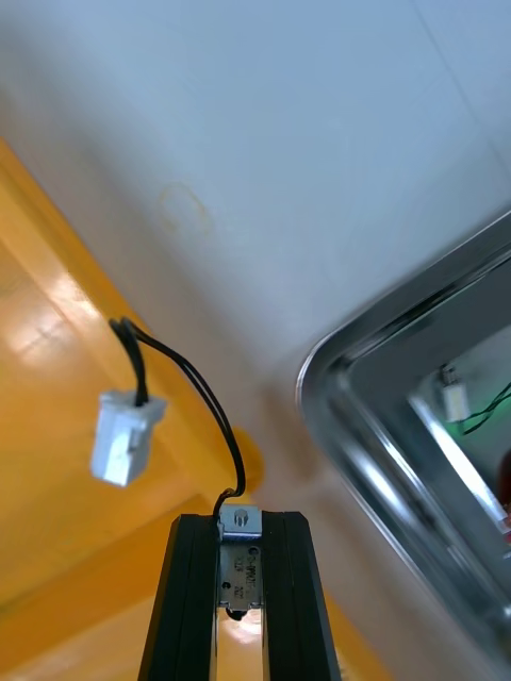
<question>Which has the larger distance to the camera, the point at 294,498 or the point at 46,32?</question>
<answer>The point at 294,498</answer>
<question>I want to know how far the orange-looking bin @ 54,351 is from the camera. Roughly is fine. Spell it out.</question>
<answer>Twenty-five centimetres</answer>
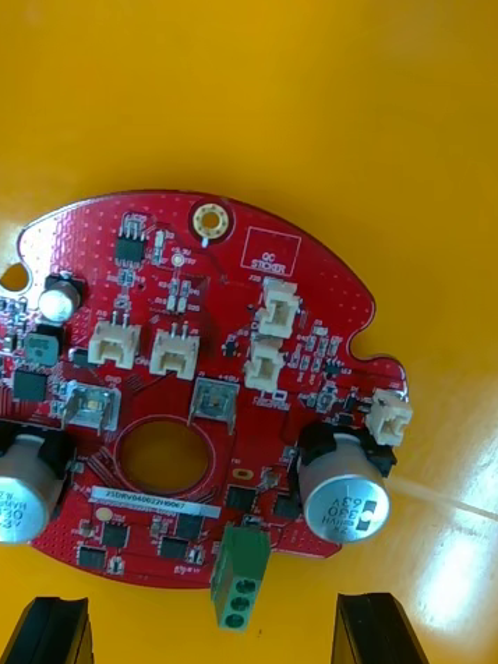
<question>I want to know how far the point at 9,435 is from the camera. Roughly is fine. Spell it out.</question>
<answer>Ten centimetres</answer>
